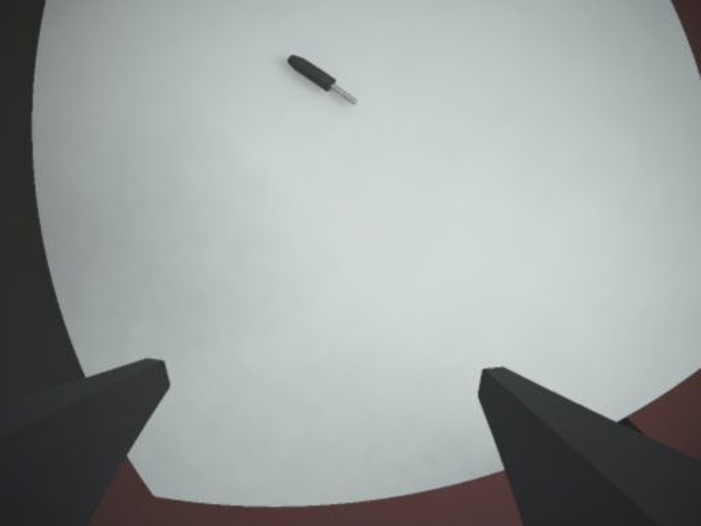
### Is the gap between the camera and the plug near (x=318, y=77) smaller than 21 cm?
yes

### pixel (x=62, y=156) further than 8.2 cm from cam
yes

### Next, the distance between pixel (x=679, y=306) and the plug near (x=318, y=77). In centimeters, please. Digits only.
35.4

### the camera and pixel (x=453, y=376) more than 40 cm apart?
no

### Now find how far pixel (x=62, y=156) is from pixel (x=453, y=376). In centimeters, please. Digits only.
33.9

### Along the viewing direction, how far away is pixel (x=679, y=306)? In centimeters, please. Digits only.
18.7

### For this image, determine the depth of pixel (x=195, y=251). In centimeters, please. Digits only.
18.8

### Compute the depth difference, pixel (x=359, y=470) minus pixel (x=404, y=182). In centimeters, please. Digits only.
3.7

